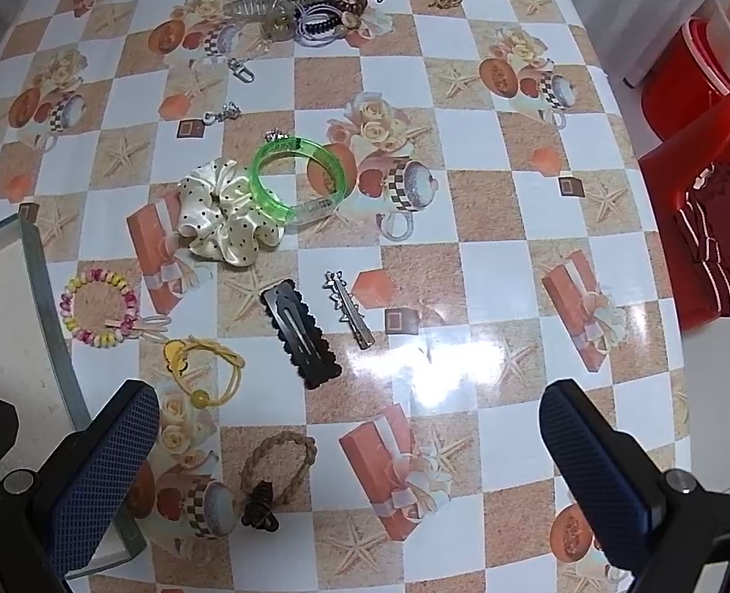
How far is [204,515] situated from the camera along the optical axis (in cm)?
29.1

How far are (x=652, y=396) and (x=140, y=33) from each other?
2.037 ft

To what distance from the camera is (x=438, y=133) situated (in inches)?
14.89

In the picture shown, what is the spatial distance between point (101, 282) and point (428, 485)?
0.982 ft

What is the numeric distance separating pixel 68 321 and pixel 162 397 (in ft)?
0.339

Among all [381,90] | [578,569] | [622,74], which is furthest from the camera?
[622,74]

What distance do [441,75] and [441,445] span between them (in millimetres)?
332

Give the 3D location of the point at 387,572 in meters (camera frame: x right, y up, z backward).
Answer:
(0.018, -0.208, -0.293)

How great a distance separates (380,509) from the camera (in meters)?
0.305

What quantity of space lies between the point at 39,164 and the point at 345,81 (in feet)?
1.014

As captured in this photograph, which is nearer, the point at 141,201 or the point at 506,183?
the point at 141,201

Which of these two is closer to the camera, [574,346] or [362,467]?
[362,467]

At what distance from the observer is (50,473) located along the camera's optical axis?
2.82 inches

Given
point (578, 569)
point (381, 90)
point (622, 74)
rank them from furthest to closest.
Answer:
point (622, 74), point (381, 90), point (578, 569)

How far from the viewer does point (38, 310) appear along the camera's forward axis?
0.904 ft

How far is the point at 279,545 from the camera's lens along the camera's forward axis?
292 millimetres

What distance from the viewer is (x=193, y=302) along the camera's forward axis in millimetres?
327

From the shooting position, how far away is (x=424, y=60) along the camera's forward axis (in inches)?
15.66

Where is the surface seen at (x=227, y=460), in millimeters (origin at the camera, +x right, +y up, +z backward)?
(-99, -121, -303)

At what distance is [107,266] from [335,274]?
0.616ft

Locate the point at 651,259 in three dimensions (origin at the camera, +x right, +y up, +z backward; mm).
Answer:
(269, 29, -362)

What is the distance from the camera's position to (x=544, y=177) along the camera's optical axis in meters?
0.378
